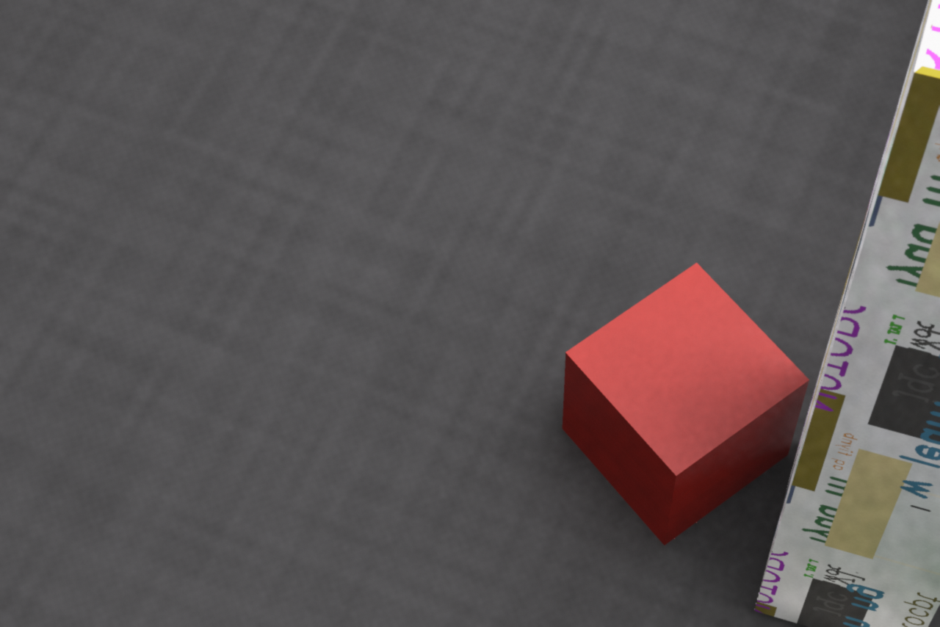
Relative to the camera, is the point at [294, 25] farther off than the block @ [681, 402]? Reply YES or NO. YES
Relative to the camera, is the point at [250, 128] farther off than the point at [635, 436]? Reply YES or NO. YES
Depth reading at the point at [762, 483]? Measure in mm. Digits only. 457
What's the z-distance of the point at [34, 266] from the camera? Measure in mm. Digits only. 492
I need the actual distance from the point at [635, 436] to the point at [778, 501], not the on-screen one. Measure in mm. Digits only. 51
